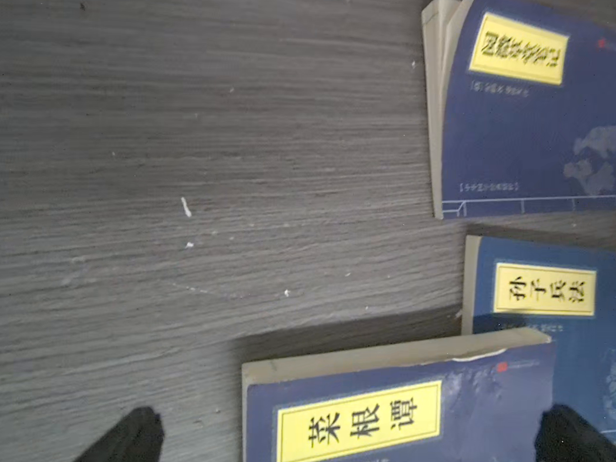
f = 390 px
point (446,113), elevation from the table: 1.8 cm
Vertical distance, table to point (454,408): 2.1 cm
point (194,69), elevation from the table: 0.0 cm
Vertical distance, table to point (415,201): 0.0 cm
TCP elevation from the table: 12.5 cm
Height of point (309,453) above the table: 1.6 cm
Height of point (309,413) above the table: 2.0 cm
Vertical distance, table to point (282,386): 2.2 cm
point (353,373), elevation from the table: 2.4 cm
